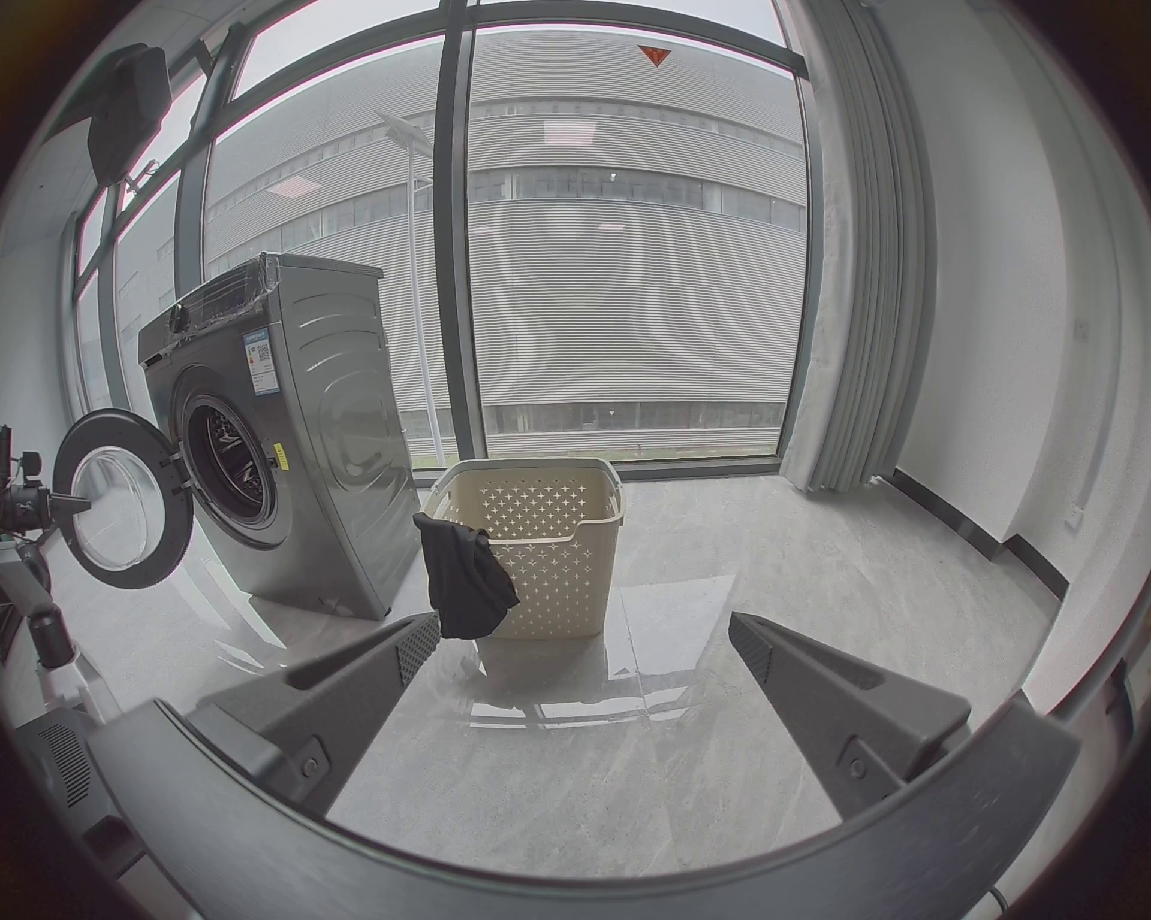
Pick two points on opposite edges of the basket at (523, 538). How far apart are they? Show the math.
Physical span: about 41.7 cm
Endpoints: (523, 459), (523, 638)
Span in pixels = 638 - 459 = 179 px
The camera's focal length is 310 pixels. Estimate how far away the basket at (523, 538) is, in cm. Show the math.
Depth = focal length * physical span / span in pixels = 310 * 41.7 / 179 = 72.2 cm
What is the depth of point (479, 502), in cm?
75.8
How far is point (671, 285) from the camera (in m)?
1.082
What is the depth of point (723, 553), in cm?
90.8
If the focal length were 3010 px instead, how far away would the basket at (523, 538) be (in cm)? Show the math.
Depth = focal length * physical span / span in pixels = 3010 * 41.7 / 179 = 701.2 cm
